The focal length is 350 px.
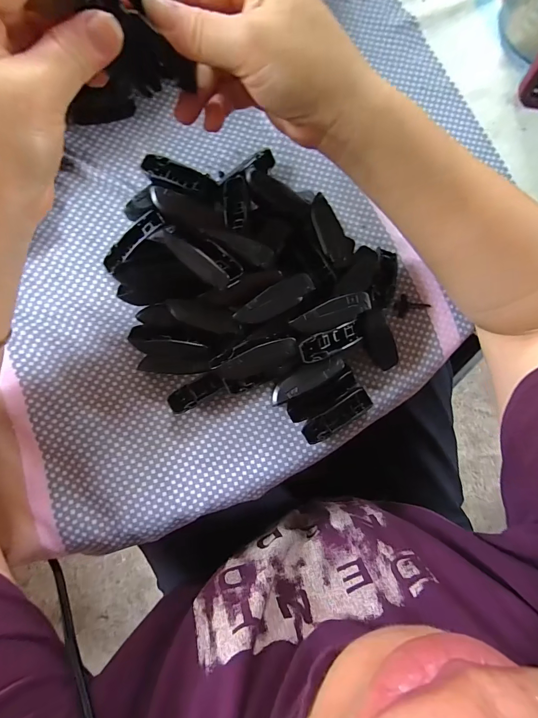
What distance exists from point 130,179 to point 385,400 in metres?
0.26

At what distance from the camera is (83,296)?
0.863 feet

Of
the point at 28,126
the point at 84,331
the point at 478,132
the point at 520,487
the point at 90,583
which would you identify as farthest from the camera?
the point at 90,583

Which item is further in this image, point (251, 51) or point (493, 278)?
point (493, 278)

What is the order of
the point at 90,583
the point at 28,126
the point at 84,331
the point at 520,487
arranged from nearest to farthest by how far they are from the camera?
1. the point at 28,126
2. the point at 520,487
3. the point at 84,331
4. the point at 90,583

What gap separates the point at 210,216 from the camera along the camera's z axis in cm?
24.1

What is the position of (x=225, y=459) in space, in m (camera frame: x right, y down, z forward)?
(-0.032, 0.073, 0.259)

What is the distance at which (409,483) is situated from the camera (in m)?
0.45

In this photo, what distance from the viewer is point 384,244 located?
28.4cm

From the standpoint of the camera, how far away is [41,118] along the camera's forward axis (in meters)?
0.15

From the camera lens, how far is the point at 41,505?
0.791 feet

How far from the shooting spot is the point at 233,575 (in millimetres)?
265

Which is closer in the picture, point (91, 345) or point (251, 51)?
point (251, 51)

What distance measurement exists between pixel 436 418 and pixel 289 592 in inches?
11.48

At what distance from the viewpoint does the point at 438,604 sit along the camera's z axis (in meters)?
0.20

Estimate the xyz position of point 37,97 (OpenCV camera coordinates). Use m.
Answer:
(-0.097, -0.109, 0.148)

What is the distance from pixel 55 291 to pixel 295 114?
204mm

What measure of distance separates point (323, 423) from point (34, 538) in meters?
0.21

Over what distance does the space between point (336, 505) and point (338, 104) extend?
313 mm

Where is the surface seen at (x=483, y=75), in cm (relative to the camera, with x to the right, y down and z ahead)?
(18.8, -24.8, 31.0)

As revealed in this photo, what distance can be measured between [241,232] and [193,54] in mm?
94

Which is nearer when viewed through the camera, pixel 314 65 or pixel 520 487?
pixel 314 65

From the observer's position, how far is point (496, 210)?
0.20 meters
